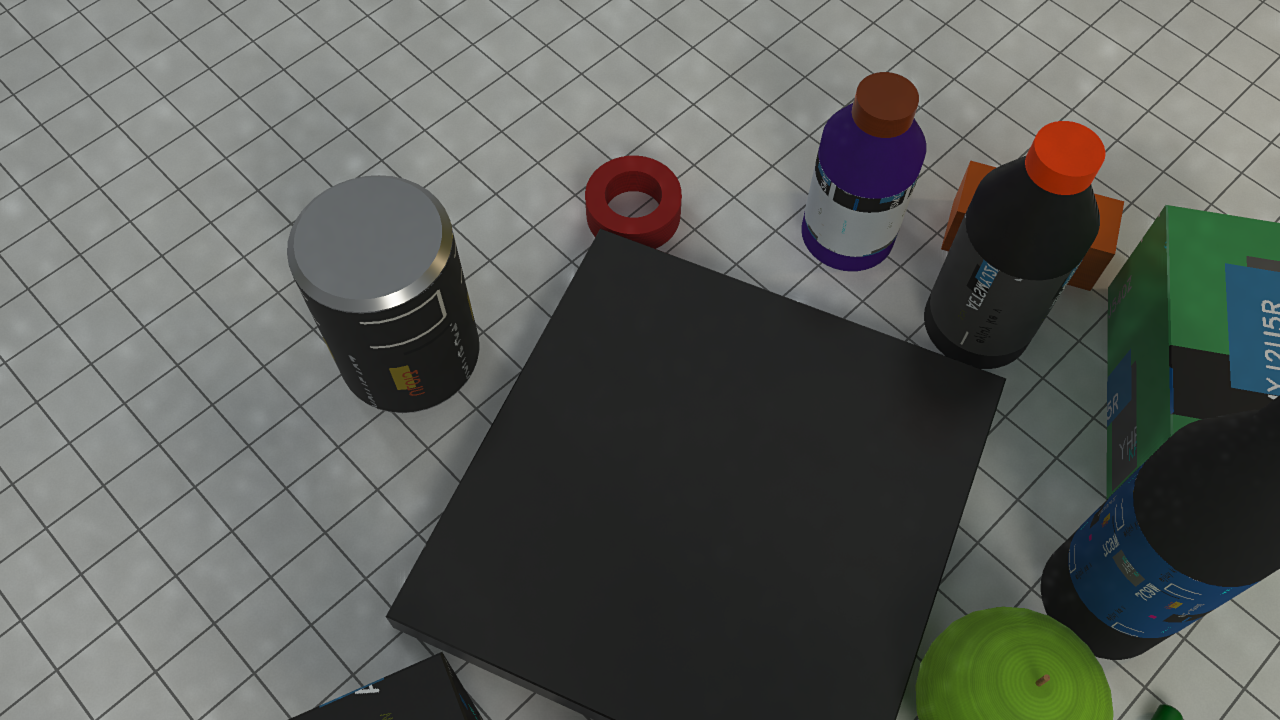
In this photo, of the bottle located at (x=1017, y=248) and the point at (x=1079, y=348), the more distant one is the point at (x=1079, y=348).
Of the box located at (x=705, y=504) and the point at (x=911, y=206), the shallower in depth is the box located at (x=705, y=504).
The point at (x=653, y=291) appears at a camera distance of 23.6in.
